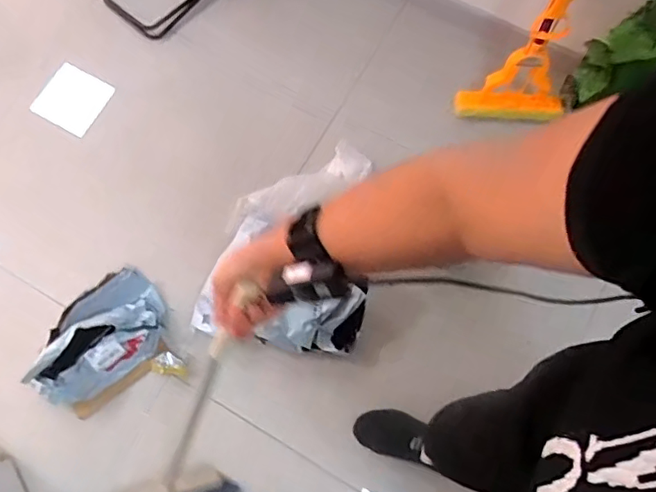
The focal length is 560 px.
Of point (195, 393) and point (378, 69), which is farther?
point (378, 69)

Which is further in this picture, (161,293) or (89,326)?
(161,293)

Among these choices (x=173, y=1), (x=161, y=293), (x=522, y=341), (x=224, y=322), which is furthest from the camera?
(x=173, y=1)

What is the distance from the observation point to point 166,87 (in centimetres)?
160.6

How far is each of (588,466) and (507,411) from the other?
20.02 inches

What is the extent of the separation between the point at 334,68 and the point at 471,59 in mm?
411

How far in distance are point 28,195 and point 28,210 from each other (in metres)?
0.050

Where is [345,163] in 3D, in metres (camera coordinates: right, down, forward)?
(0.044, -0.213, 1.428)

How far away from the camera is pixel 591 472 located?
0.870ft

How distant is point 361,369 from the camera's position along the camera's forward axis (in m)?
1.280

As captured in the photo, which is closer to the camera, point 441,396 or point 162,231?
point 441,396

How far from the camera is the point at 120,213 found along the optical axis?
54.63 inches

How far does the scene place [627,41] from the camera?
1.182 m

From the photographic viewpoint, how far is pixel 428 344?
1242 millimetres

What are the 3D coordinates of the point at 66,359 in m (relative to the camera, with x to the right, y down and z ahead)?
(-0.578, 0.252, 1.199)

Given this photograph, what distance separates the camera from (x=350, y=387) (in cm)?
128.4

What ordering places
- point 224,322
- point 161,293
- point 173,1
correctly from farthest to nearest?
point 173,1 > point 161,293 > point 224,322

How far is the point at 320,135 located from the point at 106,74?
649 mm

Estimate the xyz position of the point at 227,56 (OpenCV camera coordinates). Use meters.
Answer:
(-0.301, -0.564, 1.627)

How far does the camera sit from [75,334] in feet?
3.832

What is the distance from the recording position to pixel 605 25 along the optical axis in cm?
130.3

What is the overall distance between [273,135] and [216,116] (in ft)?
0.594

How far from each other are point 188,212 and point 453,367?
77.4 centimetres
